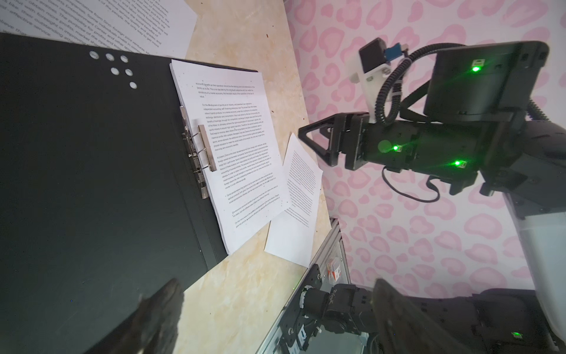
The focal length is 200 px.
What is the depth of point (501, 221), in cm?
51.1
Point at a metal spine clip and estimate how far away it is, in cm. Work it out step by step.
Pixel: (193, 154)
Opposite edges: (188, 153), (210, 146)
Span in pixels = sqrt((210 - 188)**2 + (153 - 146)**2) = 23 px
True span ~ 3.5 cm
Depth = focal length * true span / span in pixels = 200 * 3.5 / 23 = 30.4 cm
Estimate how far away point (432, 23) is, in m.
0.464
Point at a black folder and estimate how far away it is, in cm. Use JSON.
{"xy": [109, 224], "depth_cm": 22.4}
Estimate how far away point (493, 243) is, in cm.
53.4
